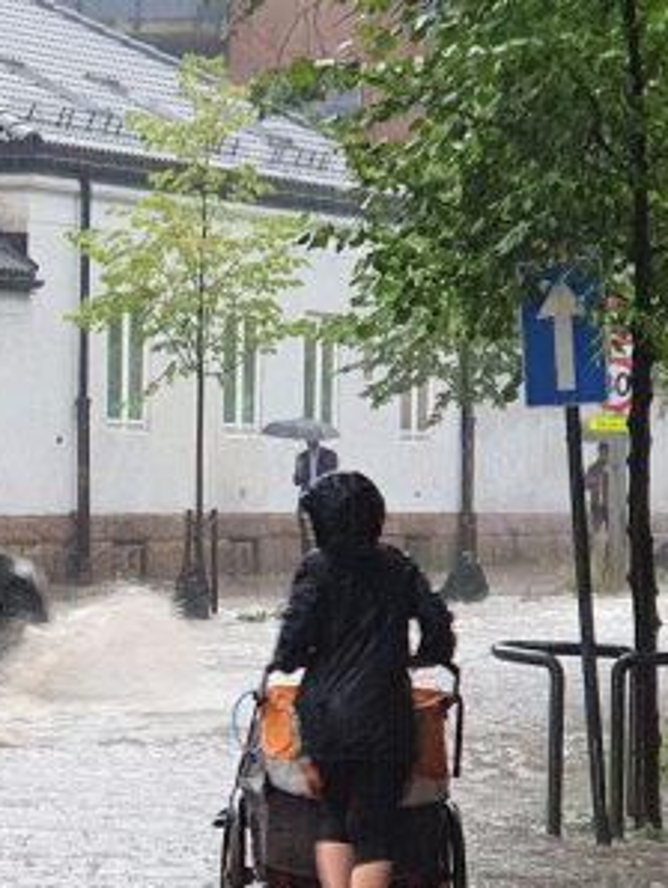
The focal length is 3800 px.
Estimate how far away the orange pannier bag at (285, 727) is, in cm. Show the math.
Endpoints: (273, 675), (294, 793)
Physical size ~ 38.2 cm
Size in the image = sqrt((294 - 273)**2 + (793 - 675)**2) = 120 px
Distance = focal length * physical size / size in the image = 3800 * 38.2 / 120 = 1209.7 cm
